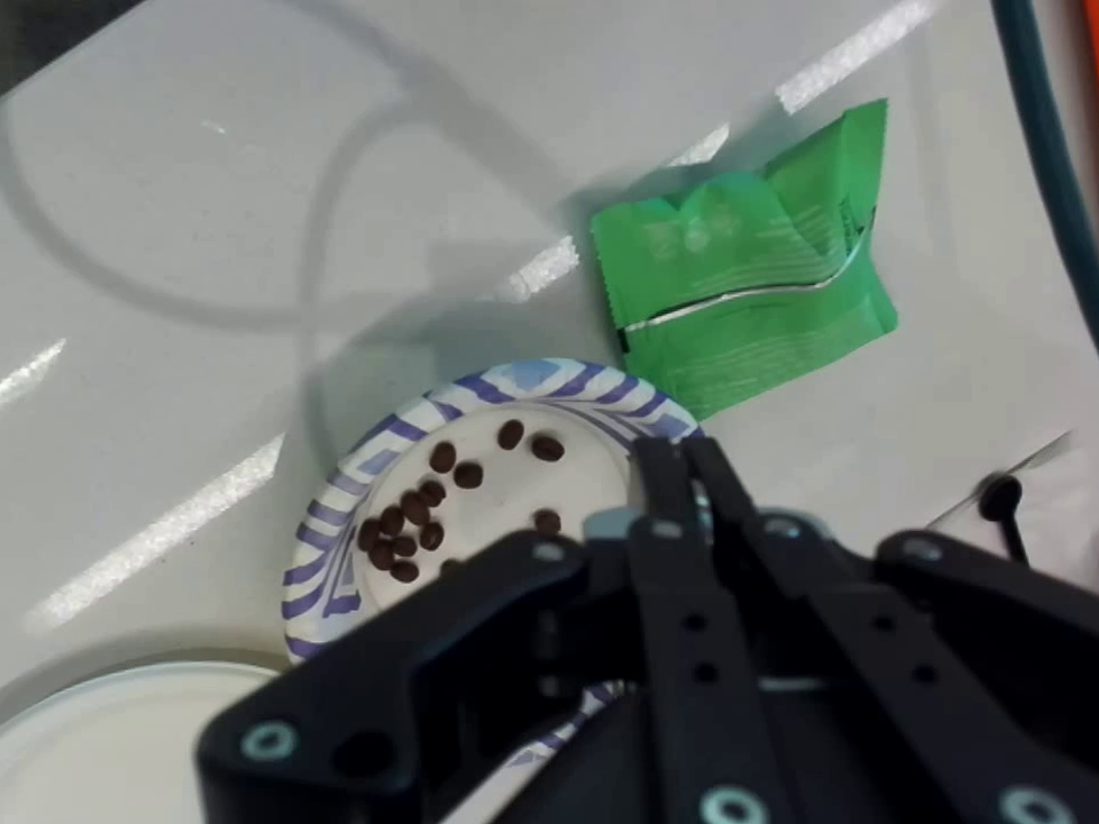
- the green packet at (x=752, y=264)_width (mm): 89
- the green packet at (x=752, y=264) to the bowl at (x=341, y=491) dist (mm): 143
